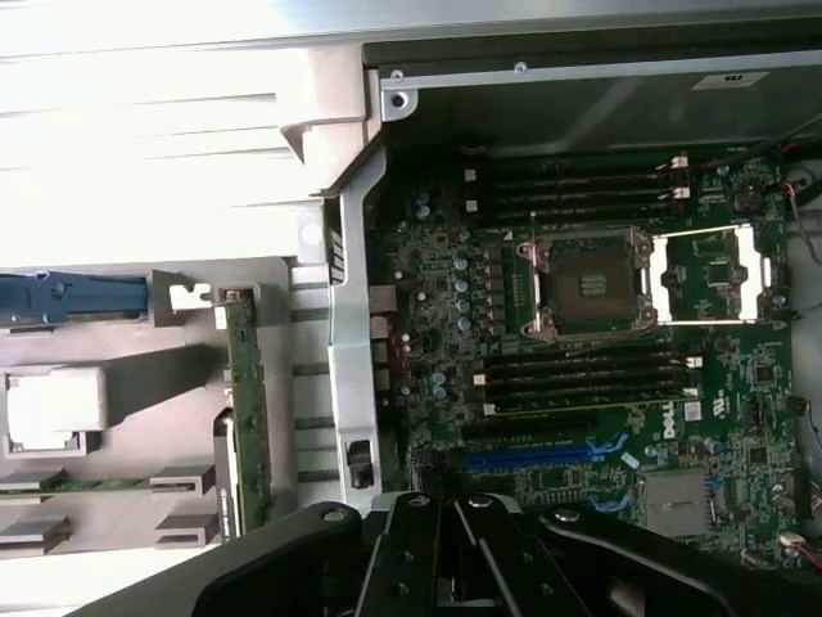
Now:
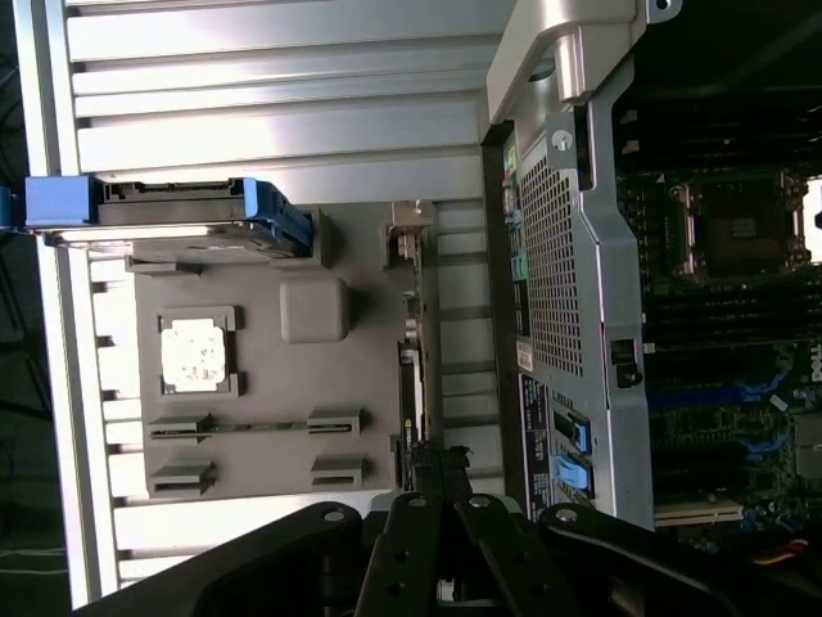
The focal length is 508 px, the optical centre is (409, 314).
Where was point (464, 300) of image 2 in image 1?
[318, 355]
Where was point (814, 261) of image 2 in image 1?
[660, 320]
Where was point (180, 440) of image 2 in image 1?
[24, 499]
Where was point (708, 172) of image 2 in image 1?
[557, 229]
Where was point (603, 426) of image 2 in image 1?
hidden
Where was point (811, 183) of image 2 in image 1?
[656, 241]
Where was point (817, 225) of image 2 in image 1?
[663, 284]
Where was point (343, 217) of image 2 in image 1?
[197, 274]
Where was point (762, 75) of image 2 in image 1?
[599, 136]
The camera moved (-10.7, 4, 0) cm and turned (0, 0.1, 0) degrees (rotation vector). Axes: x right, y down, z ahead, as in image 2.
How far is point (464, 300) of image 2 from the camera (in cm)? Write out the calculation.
In image 1: (318, 355)
Lens distortion: small
Without the rotation = (318, 355) rotated by (0, -0.1, 0) degrees = (317, 355)
Parallax in x = 317 - 464 = -147 px
Pixels from centre = 317 - 409 = -92 px
Depth = (focal length × move right - pixels from centre × move ahead) / parallax = (508 × (-10.7) - (-92) × 0) / (-147) = (-5435.6 - 0) / (-147) = -5435.6 / (-147) = 37.0 cm
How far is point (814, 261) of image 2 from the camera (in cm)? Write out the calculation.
In image 1: (660, 320)
Lens distortion: small
Without the rotation = (660, 320) rotated by (0, -0.1, 0) degrees = (659, 320)
Parallax in x = 659 - 814 = -155 px
Pixels from centre = 659 - 409 = 250 px
Depth = (focal length × move right - pixels from centre × move ahead) / parallax = (508 × (-10.7) - 250 × 0) / (-155) = (-5435.6 - 0) / (-155) = -5435.6 / (-155) = 35.1 cm
